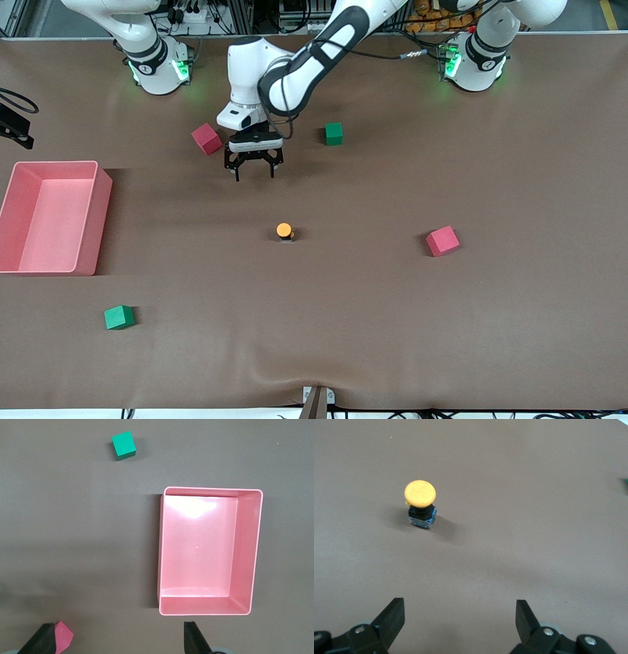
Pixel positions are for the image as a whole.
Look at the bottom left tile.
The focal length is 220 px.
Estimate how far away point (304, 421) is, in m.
0.59
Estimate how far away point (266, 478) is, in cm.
60.9
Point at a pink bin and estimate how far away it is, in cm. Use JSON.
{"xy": [209, 607], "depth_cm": 59.3}
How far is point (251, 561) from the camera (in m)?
0.56
